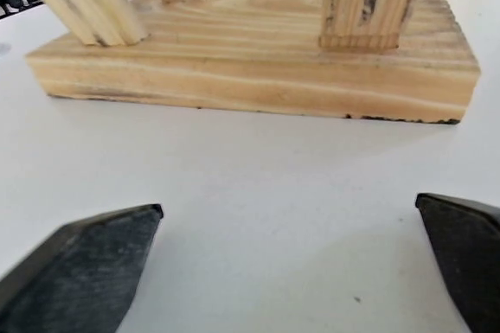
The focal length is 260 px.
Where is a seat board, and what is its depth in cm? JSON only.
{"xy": [252, 60], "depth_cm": 14.1}
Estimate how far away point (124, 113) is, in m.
0.167
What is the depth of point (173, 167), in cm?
13.3
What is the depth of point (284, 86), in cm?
14.6
